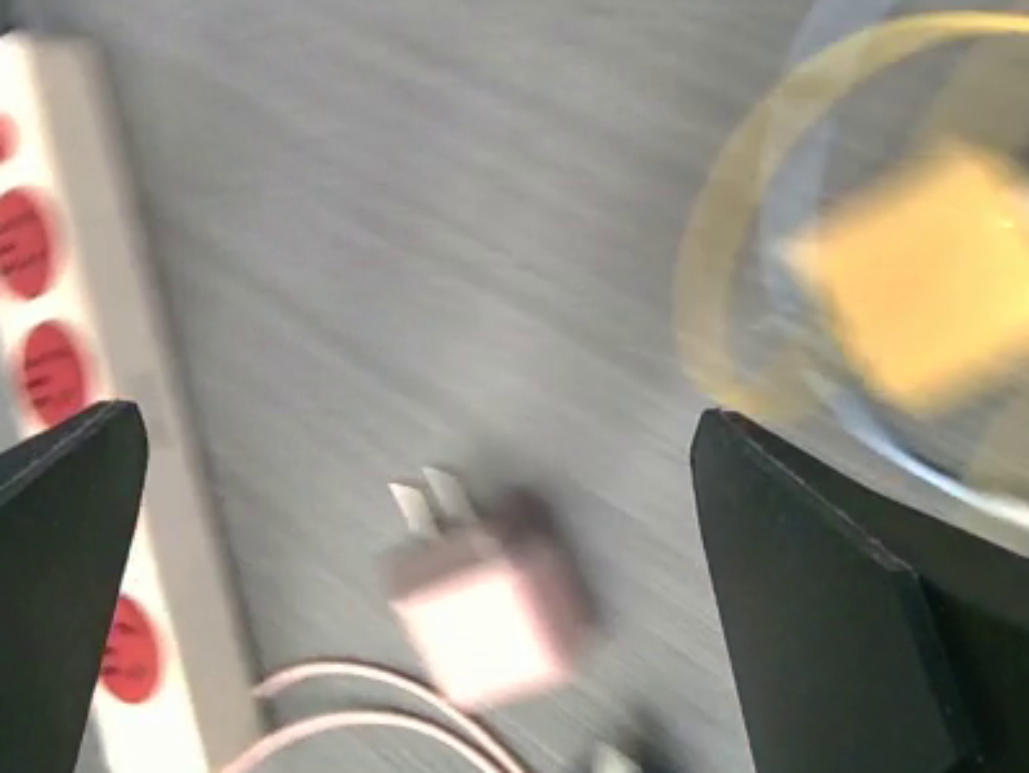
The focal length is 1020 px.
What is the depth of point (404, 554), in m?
0.296
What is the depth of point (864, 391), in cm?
23.4
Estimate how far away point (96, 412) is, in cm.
13.9
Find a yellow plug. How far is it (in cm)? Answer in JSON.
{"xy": [942, 277], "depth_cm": 20.2}
